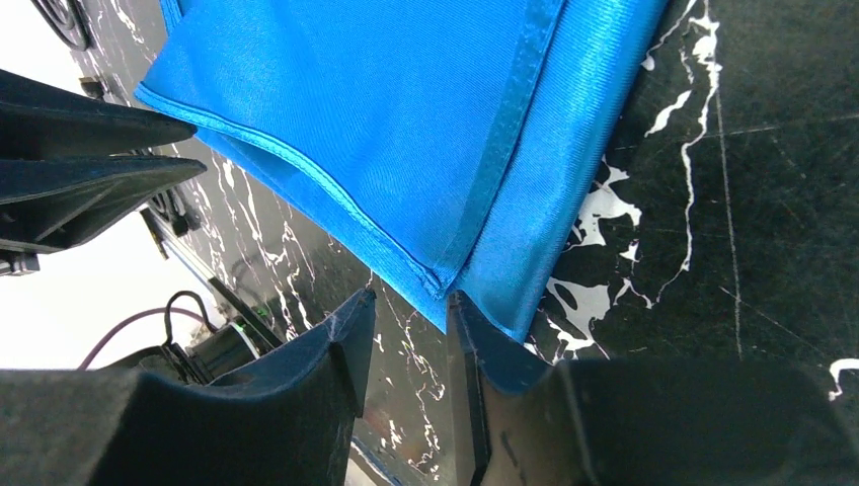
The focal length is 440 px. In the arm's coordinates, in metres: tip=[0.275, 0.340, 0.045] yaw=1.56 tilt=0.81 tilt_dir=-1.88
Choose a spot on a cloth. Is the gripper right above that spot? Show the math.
Cloth: pixel (418, 113)
Going straight down, the gripper lands at: (446, 272)
Error right in the picture ≈ -0.018 m
Error up in the picture ≈ 0.054 m
Picture right, in the arm's axes = (cos(yaw), sin(yaw)) = (cos(1.56), sin(1.56)) = (0.011, 1.000)
Picture up, in the arm's axes = (-sin(yaw), cos(yaw)) = (-1.000, 0.011)
Move = error right · picture right + error up · picture up = -0.018 · (0.011, 1.000) + 0.054 · (-1.000, 0.011) = (-0.054, -0.017) m
Goal = tip + move = (0.275, 0.340) + (-0.054, -0.017) = (0.221, 0.323) m
Distance to move = √((-0.054)² + (-0.017)²) = 0.057 m
Lined up (within 0.02 m)? 0.057 ≥ 0.02, so no
